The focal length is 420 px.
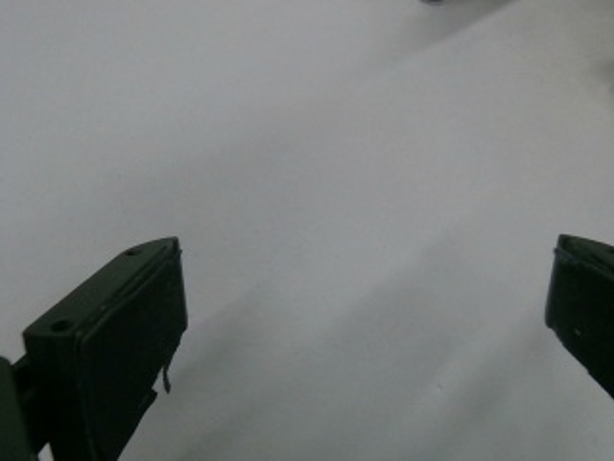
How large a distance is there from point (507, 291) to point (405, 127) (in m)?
0.070

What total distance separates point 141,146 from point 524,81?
0.514 ft

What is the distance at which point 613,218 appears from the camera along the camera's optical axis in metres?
0.138

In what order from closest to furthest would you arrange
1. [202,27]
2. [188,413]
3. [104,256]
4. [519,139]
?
[188,413]
[104,256]
[519,139]
[202,27]

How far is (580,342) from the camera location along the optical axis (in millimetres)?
78

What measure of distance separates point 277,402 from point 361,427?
23 mm

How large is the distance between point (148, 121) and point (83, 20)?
72mm

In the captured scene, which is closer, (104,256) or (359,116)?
(104,256)

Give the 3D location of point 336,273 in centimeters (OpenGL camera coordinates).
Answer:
(0.9, -1.3, -12.7)

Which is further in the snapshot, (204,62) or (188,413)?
(204,62)

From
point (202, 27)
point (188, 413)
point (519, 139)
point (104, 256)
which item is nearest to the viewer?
point (188, 413)

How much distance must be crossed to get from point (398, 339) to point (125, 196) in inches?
3.86

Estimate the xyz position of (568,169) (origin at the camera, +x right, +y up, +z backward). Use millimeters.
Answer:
(96, 22, -149)

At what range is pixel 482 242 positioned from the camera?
13.3 centimetres

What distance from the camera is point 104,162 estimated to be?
147 mm

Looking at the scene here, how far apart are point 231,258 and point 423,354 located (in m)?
0.063

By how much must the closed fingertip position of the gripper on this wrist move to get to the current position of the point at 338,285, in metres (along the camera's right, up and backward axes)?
(-0.004, -0.009, -0.012)

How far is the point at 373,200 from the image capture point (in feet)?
0.461

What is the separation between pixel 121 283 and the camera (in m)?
0.071

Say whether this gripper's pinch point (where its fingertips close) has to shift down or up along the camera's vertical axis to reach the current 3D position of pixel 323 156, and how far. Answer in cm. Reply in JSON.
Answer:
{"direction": "up", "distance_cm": 3.4}

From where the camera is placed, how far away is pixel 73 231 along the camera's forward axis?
0.133 m

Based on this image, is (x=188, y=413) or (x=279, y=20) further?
(x=279, y=20)

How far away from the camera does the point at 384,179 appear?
0.476ft

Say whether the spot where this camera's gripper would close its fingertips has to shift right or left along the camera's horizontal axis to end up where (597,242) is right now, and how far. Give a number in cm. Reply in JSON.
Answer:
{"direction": "right", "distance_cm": 4.3}

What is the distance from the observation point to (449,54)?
0.592 feet

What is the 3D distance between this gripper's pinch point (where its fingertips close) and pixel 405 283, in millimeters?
22

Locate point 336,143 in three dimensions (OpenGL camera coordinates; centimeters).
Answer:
(1.1, 3.2, -15.3)
